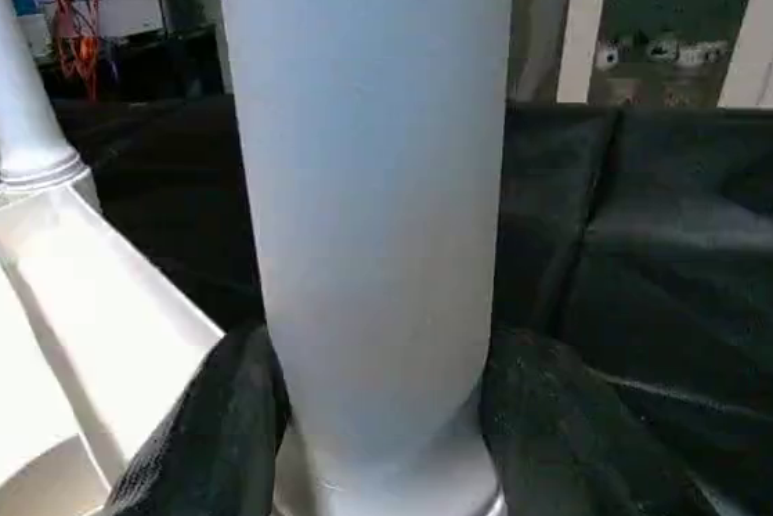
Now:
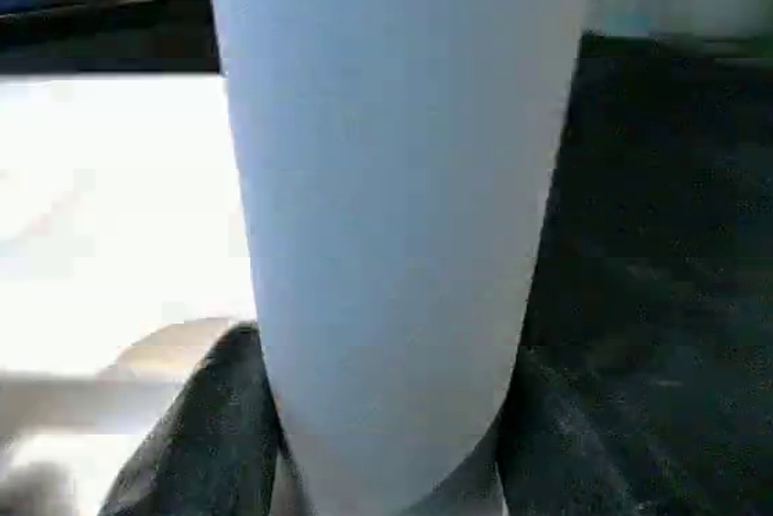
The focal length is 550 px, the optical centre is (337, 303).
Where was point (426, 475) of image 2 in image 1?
moved
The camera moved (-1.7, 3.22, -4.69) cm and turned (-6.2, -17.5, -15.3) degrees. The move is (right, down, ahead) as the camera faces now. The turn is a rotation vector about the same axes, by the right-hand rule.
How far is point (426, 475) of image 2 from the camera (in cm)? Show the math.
Match in image 1: it moved, so can't triangulate
Estimated depth: about 7.3 cm
